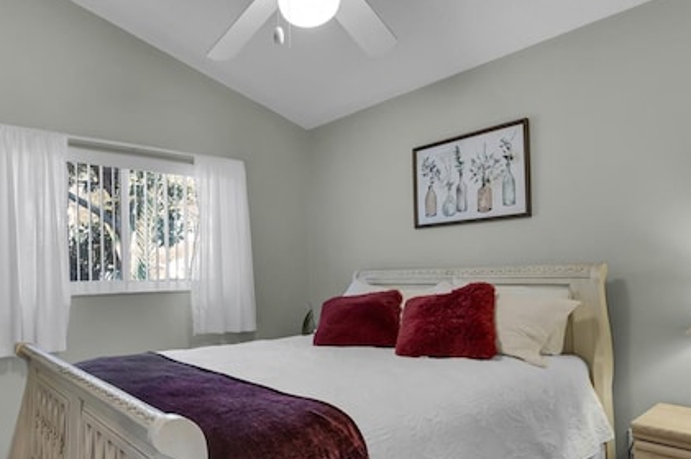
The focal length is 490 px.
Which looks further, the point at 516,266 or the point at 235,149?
the point at 235,149

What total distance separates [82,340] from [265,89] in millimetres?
2269

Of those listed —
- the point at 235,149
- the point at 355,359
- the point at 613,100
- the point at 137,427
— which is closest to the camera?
the point at 137,427

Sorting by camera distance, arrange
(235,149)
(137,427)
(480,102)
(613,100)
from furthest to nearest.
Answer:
1. (235,149)
2. (480,102)
3. (613,100)
4. (137,427)

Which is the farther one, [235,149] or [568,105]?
[235,149]

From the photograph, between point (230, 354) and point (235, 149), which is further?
point (235, 149)

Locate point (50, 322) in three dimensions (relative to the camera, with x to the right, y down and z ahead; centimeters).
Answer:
(-175, 55, 266)

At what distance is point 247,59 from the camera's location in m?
3.45

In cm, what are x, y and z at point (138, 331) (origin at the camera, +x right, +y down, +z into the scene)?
(-143, 71, 318)

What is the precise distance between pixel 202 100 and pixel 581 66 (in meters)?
2.45

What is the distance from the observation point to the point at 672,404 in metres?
2.43

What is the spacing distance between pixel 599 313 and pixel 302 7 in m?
1.96

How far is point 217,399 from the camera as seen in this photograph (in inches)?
57.8

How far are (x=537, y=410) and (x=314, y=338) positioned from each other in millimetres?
1301

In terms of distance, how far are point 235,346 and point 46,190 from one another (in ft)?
4.82

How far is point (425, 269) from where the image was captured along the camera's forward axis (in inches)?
130

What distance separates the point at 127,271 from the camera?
10.4 feet

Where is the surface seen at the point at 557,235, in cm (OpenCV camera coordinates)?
(114, 4, 288)

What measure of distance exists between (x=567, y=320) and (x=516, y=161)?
0.99 meters

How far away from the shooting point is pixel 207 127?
145 inches

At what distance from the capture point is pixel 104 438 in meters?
1.31

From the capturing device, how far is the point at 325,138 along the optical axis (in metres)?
4.27

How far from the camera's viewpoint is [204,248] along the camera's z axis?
3498 mm
